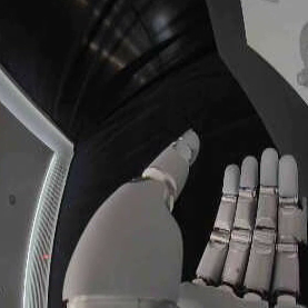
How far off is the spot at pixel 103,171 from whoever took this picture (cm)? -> Close to 139.8 cm.
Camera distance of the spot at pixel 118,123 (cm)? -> I'd estimate 162.7 cm.
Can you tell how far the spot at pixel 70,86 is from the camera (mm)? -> Around 1532 mm.
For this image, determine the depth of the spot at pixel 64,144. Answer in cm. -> 191.6 cm or so.
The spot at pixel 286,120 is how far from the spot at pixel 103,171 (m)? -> Approximately 1.385 m.
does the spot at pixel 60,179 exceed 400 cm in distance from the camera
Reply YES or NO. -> NO
